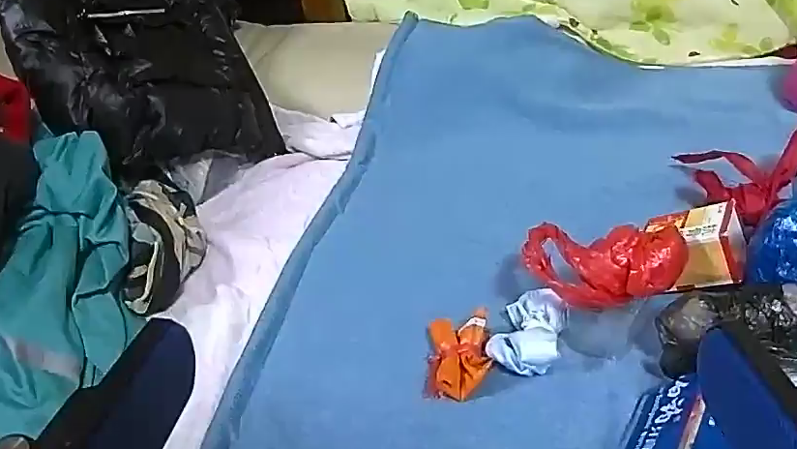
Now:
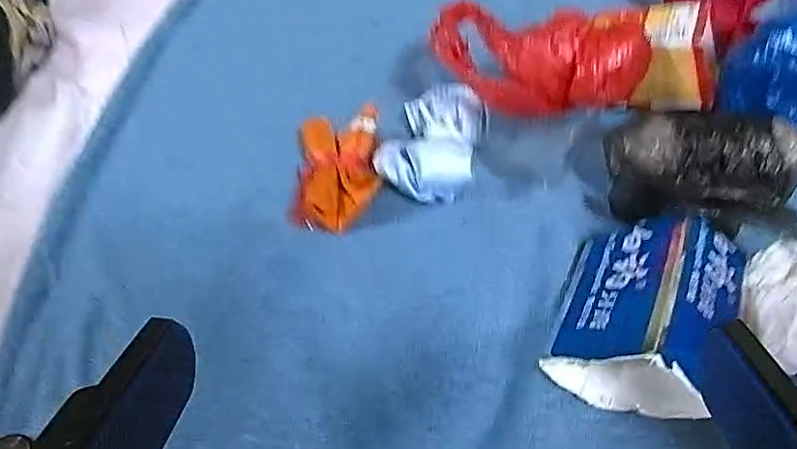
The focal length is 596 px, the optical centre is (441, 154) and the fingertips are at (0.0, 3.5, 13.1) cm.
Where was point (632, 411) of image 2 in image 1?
out of view
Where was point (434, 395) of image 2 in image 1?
out of view
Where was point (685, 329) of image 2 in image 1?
[709, 444]
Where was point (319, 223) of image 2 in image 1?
[447, 394]
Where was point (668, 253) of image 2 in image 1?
[697, 394]
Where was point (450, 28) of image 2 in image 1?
[536, 246]
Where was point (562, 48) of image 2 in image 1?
[619, 257]
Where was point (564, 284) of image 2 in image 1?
[626, 425]
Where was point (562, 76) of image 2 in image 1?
[620, 277]
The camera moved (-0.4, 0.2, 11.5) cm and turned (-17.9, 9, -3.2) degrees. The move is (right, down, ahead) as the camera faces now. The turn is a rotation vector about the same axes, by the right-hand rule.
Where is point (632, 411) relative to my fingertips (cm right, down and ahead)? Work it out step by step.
Match in image 1: out of view, so can't triangulate
Estimated depth ≈ 22.8 cm
Right of the camera ≈ 8.1 cm
Down from the camera ≈ 11.0 cm
Offset = (right, down, depth) − fingertips = (8.1, 11.0, 22.8) − (0.0, 3.5, 13.1) = (8.1, 7.5, 9.7) cm
Between the fingers? no
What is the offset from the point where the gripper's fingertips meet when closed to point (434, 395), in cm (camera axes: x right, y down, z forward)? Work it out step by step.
Match in image 1: out of view, so can't triangulate
Estimated depth ≈ 24.4 cm
Right of the camera ≈ -0.3 cm
Down from the camera ≈ 10.5 cm
Offset = (right, down, depth) − fingertips = (-0.3, 10.5, 24.4) − (0.0, 3.5, 13.1) = (-0.3, 7.0, 11.3) cm
Between the fingers? no
